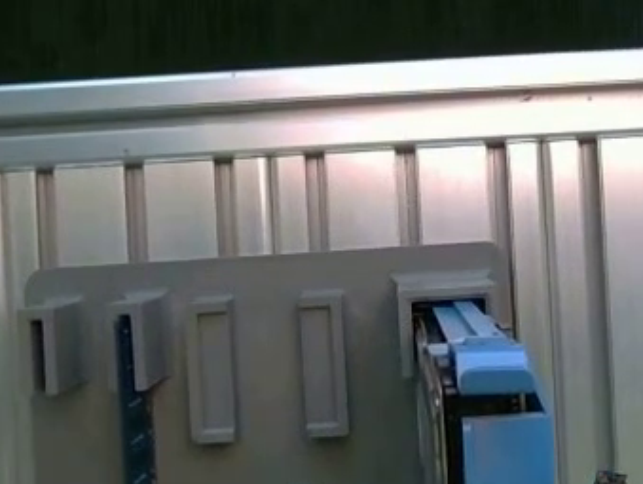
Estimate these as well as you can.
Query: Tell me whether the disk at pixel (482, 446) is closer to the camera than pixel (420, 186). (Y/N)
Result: Y
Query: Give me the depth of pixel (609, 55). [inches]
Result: 12.2
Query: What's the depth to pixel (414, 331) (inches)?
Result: 11.2
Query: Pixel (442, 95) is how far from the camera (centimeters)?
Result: 32.0
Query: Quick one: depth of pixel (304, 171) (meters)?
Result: 0.326
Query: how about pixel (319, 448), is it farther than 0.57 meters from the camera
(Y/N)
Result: N
